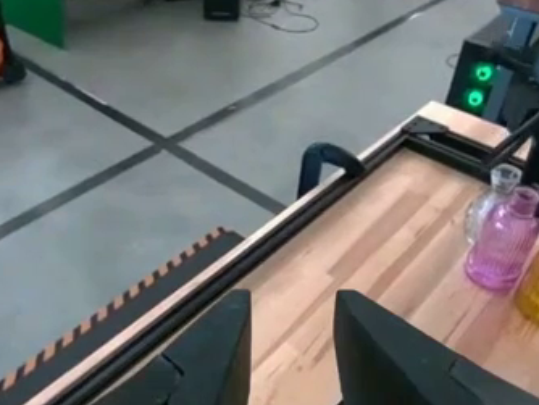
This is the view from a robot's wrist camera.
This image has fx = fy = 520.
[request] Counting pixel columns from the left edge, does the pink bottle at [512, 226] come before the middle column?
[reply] no
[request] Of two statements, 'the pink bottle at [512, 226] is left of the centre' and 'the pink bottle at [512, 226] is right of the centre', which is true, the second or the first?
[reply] the second
